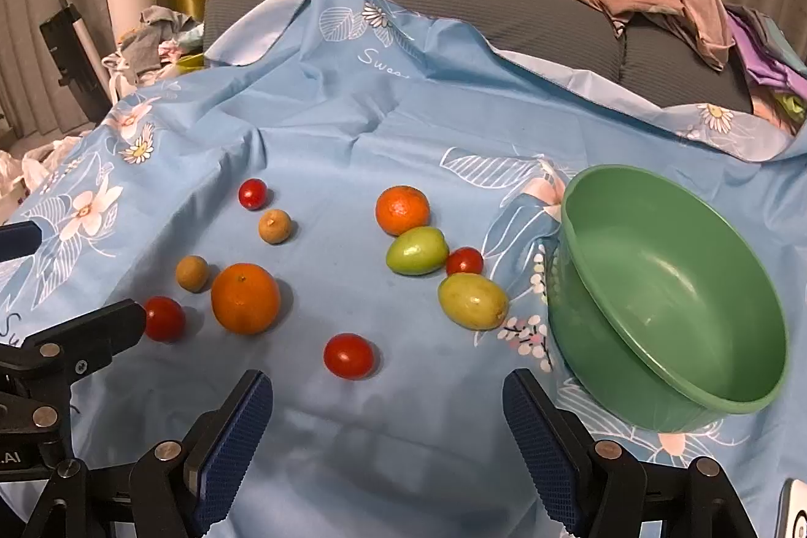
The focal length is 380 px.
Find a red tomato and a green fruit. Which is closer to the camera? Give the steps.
Red tomato: pixel (349, 356), depth ≈ 20.4 cm
Green fruit: pixel (472, 300), depth ≈ 22.7 cm
Compare the depths: 20.4 < 22.7
Answer: red tomato
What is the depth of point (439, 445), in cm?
18.3
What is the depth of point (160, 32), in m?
0.557
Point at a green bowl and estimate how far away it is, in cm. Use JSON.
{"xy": [666, 318], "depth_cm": 24.9}
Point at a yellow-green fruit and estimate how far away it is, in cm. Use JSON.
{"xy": [193, 267], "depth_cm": 24.3}
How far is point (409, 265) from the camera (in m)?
0.260
